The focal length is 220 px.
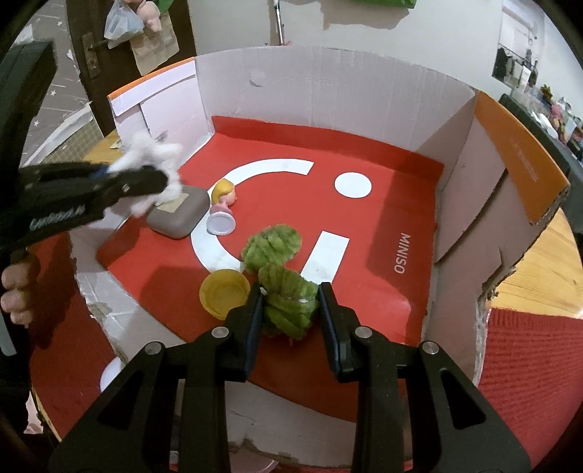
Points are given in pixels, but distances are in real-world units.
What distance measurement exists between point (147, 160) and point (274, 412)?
0.177 meters

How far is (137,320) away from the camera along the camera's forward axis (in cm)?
11.6

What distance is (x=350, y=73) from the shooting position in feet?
0.451

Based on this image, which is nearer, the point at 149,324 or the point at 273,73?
the point at 149,324

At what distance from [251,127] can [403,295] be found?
20.2 centimetres

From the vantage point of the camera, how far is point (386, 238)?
147 mm

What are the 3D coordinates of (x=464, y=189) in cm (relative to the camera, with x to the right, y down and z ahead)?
(11.7, -2.9, 11.5)

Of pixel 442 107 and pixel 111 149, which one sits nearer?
pixel 442 107

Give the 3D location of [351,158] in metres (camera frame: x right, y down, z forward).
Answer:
(0.057, -0.068, 0.194)

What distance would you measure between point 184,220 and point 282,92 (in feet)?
0.447

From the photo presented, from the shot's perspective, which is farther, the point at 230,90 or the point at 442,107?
the point at 230,90

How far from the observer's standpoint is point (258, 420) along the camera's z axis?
0.084 metres

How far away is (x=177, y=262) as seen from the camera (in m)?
0.144

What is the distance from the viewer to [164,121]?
0.612 feet

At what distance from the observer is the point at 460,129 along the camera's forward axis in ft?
0.405

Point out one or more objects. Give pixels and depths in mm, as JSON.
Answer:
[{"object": "small doll", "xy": [222, 204], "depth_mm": 161}, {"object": "cardboard box", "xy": [328, 95], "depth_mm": 159}, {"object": "yellow cup", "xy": [224, 291], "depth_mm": 128}]

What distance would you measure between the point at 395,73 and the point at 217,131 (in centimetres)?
19.2

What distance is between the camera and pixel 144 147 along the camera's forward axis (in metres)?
0.127
